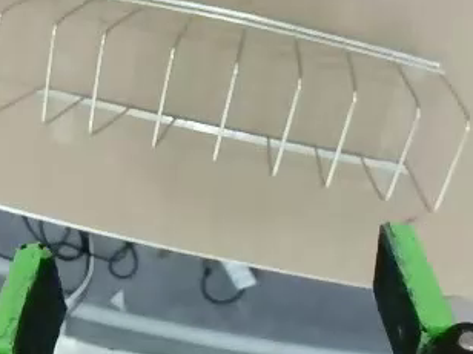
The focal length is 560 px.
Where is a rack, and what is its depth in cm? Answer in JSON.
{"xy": [228, 54], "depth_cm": 41.6}
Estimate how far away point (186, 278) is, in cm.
160.5
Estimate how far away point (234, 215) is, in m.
0.458
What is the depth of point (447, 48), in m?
0.394
